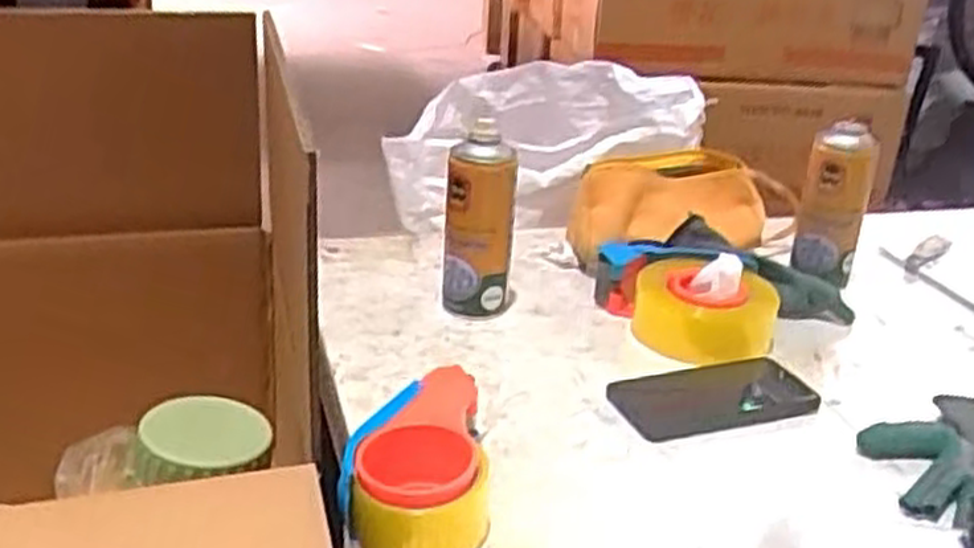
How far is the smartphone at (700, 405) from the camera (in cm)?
82.9
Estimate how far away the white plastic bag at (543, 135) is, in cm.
127.9
